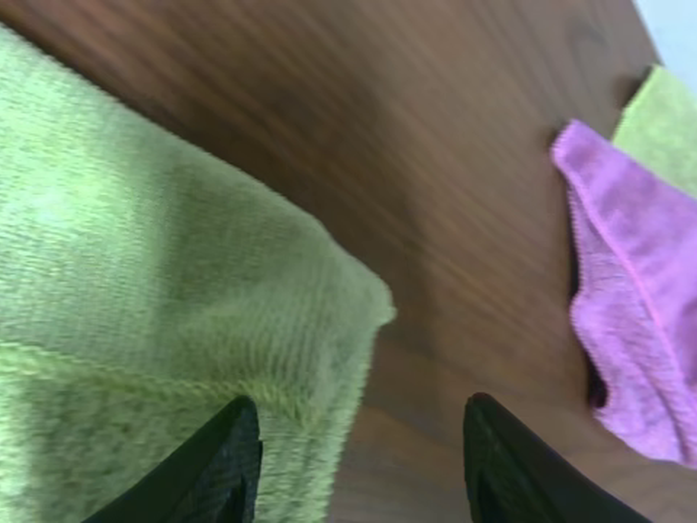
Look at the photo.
### Range to the spot at pixel (535, 327)? Answer in cm. Round it. Say it as you would aloud.
Twenty-four centimetres.

### What is the Euclidean distance between the spot at pixel (456, 257) and the spot at pixel (535, 327)? Answer in cm. Round it. Say it as you would aloud.
Seven centimetres.

### Farther one, the spot at pixel (275, 114) or the spot at pixel (131, 342)?
The spot at pixel (275, 114).

### What's farther from the viewpoint: the spot at pixel (124, 304) or the spot at pixel (623, 305)?
The spot at pixel (623, 305).

### Where along the depth axis is the spot at pixel (628, 31), counting from the camera? Answer in cm. Round it. Say it as you would aloud.
Thirty-three centimetres.

### Give me the range from the camera to the spot at pixel (456, 257). Answer in cm. Round it. Say it as you would aloud.
Twenty centimetres.

### Give me the direct distance from the spot at pixel (131, 342) to the spot at pixel (628, 31). Answer in cm. Round it. Say it as you would aloud.
Thirty-eight centimetres.

